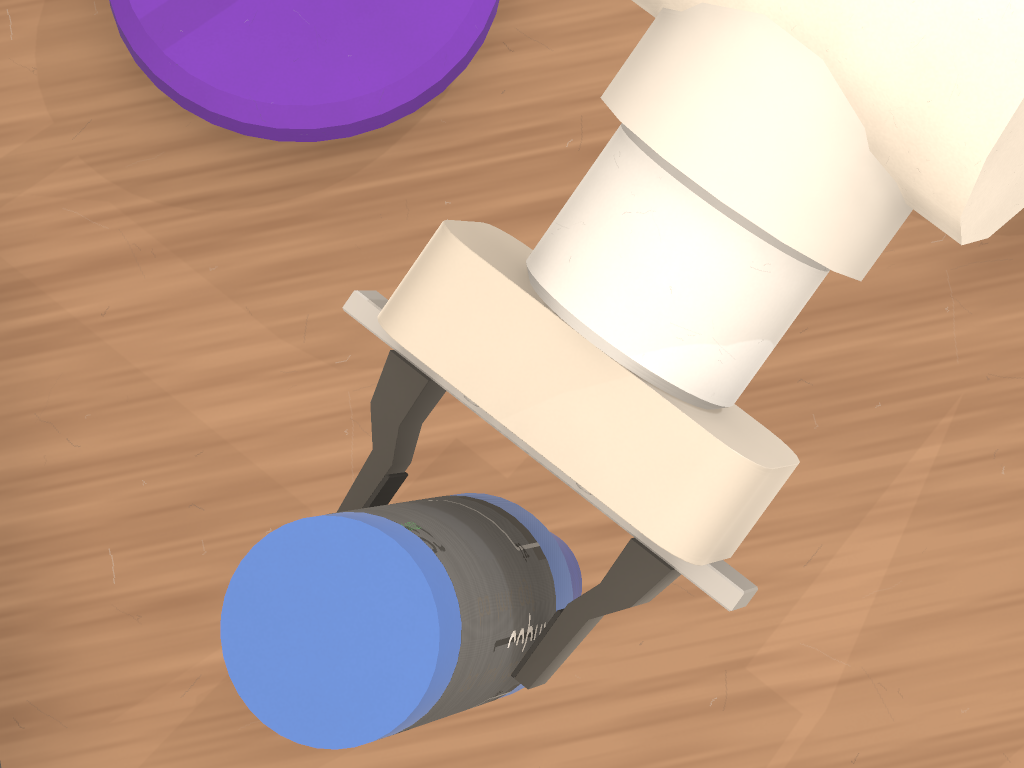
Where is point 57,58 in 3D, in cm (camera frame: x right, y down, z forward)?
(-13.3, -9.5, 102.8)

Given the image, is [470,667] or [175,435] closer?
[470,667]

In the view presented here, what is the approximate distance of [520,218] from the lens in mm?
1008

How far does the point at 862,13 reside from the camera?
2.508 feet

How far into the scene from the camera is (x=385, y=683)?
0.771m

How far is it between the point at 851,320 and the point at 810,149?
21.9 centimetres

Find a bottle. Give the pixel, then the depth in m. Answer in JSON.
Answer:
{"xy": [390, 615], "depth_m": 0.771}

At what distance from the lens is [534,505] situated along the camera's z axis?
97.3cm

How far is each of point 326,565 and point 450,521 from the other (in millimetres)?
47

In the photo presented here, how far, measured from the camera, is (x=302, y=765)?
3.093 ft

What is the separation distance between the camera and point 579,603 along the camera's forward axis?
0.826 metres

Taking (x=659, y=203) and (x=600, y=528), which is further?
(x=600, y=528)

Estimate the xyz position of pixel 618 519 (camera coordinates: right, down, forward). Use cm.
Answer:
(2.5, 3.2, 82.3)

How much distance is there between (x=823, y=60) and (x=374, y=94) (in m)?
0.253

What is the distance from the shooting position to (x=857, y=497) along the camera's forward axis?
0.974m

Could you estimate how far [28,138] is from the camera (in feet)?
3.340

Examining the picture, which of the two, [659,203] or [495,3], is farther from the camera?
[495,3]

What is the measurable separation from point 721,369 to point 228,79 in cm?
25.1
